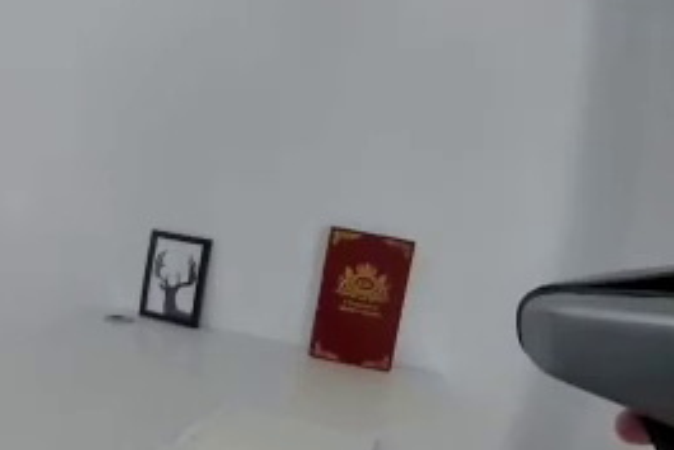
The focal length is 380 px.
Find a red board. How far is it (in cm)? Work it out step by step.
Pixel: (362, 298)
Edge pixels: (318, 290), (403, 307)
Size in the image = √((403 − 318)² + (307 − 290)²) = 87 px
True size ≈ 17.3 cm
Depth = focal length × true size ÷ size in the image = 380 × 17.3 ÷ 87 = 75.6 cm
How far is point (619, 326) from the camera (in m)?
0.09
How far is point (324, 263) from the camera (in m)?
0.76
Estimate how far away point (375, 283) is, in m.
0.76
